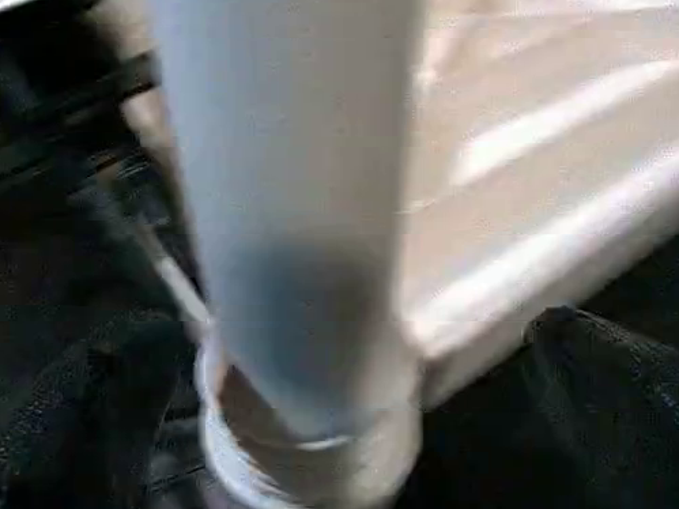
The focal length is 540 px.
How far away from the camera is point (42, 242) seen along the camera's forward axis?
0.755 ft

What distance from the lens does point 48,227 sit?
0.778 ft

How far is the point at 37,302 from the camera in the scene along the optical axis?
20.7 centimetres

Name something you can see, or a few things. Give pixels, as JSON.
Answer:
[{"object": "round corner socket", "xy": [315, 494]}]

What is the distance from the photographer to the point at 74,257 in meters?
0.23

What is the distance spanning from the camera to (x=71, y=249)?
22.8cm
